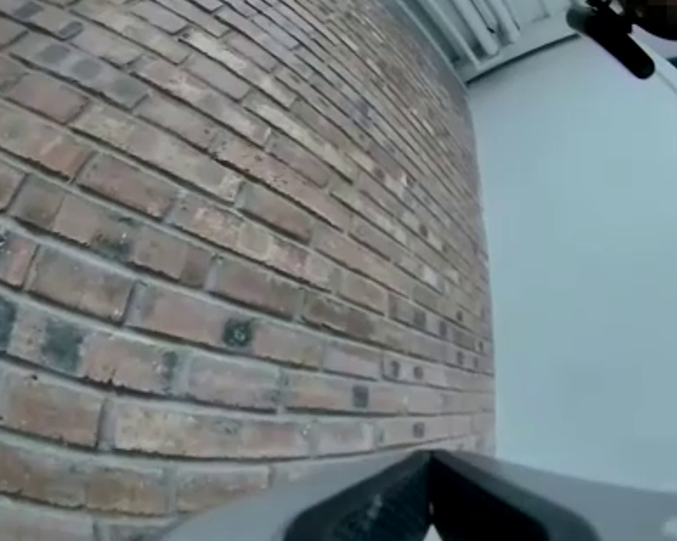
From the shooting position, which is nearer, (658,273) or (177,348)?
(177,348)

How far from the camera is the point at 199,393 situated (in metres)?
0.255

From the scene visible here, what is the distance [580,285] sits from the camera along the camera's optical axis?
1.937 ft

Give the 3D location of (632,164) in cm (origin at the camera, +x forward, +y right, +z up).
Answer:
(56.6, 99.2, 46.0)

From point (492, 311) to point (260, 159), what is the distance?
80.1 cm

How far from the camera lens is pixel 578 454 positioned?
1.285 feet

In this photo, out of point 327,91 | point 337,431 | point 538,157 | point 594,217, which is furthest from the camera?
point 538,157

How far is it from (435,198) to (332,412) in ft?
2.024

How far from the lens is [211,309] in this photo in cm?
29.3

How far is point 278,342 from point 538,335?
0.752 m

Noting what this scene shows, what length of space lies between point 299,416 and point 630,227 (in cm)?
103.6

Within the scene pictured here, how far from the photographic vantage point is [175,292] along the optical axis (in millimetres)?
275

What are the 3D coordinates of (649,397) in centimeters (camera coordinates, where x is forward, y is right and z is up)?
(31.1, 76.9, -29.1)

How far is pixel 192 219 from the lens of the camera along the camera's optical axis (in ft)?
1.015

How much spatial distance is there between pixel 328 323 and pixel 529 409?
0.666 m

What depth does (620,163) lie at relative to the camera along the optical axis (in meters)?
0.606

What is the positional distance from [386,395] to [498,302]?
615 mm

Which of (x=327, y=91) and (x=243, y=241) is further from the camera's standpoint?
(x=327, y=91)

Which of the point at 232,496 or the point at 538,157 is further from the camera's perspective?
the point at 538,157

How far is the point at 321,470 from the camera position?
0.292 m

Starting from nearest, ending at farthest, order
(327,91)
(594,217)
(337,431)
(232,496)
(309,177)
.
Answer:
(232,496), (337,431), (309,177), (327,91), (594,217)

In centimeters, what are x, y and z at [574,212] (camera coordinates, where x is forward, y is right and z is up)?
(69.1, 79.5, 25.0)

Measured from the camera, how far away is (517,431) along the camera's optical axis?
552 mm
